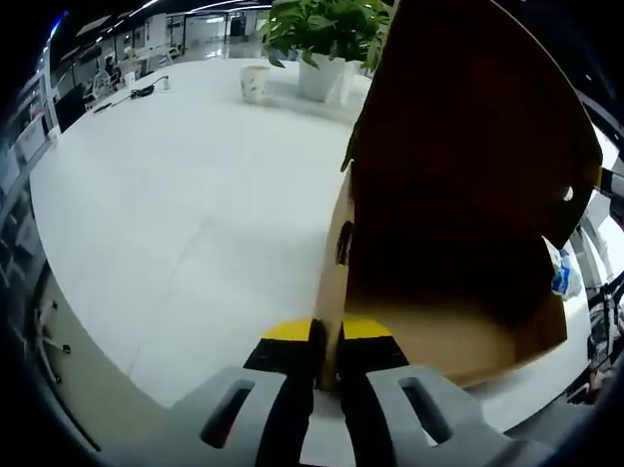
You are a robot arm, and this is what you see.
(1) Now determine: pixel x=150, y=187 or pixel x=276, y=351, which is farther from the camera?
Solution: pixel x=150, y=187
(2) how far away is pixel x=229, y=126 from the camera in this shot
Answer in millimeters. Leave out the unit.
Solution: 331
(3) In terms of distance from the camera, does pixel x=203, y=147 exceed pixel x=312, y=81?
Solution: No
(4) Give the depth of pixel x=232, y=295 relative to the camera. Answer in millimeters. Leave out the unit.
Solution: 170
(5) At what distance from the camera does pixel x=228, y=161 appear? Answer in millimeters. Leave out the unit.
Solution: 272
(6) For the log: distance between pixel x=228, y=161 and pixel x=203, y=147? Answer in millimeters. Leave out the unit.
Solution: 68
